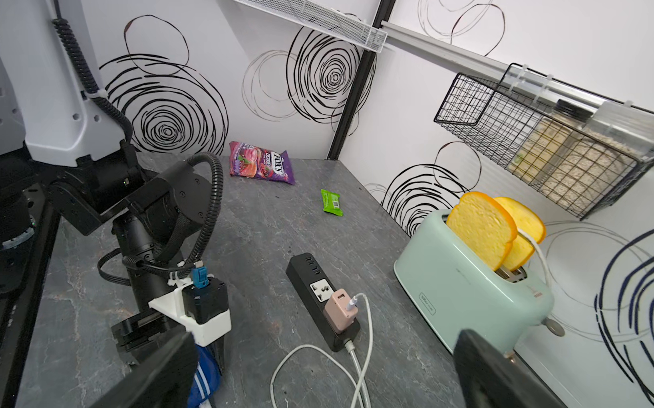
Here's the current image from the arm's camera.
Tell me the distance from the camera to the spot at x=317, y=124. 908mm.
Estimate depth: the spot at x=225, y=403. 325mm.
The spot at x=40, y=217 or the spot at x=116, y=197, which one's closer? The spot at x=116, y=197.
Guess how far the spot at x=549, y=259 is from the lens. 519mm.
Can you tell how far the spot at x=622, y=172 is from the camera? 309mm.
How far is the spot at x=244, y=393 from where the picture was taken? 339mm.
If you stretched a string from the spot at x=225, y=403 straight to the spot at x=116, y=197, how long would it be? 252mm.
